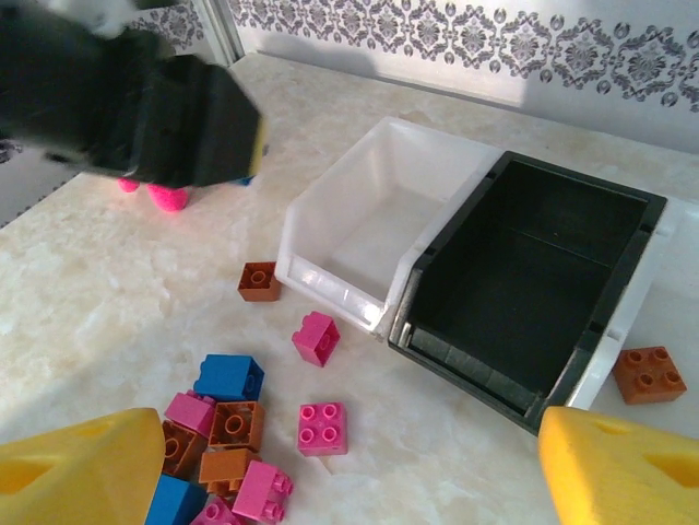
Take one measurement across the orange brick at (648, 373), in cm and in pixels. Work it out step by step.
Physical size ~ 3.5 cm
Endpoints: (646, 348), (651, 403)
Size in pixels = sqrt((651 - 646)**2 + (403 - 348)**2) = 55 px
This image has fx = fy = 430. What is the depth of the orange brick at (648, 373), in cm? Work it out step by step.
Distance = focal length * physical size / size in pixels = 430 * 3.5 / 55 = 27.4 cm
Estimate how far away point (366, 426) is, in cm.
31.5
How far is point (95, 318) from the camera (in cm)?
42.4
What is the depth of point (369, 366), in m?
0.343
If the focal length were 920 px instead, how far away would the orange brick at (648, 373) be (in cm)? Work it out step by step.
Distance = focal length * physical size / size in pixels = 920 * 3.5 / 55 = 58.5 cm
